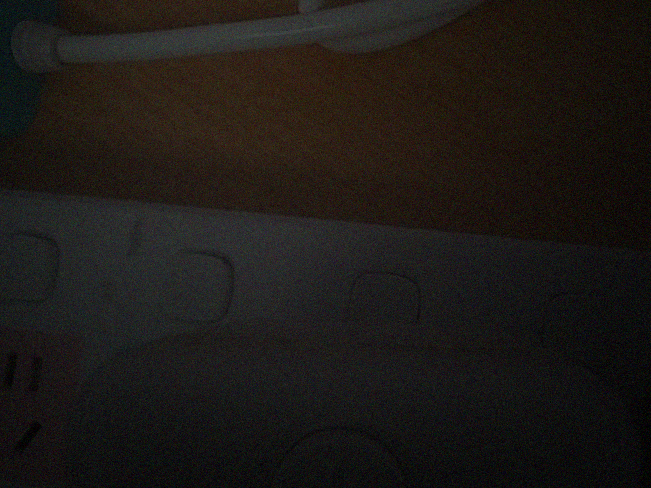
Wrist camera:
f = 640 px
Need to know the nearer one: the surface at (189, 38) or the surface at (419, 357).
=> The surface at (419, 357).
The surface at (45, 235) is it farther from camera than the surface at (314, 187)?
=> No.
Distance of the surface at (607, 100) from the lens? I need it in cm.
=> About 16.7 centimetres.
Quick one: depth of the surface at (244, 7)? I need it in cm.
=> About 18.5 centimetres.
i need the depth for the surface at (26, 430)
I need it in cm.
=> About 14.2 centimetres.
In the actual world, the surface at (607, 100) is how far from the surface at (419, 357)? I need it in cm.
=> About 13.3 centimetres.
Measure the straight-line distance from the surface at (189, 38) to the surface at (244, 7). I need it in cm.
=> About 2.6 centimetres.
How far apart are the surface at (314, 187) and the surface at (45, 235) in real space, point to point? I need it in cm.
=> About 6.8 centimetres.
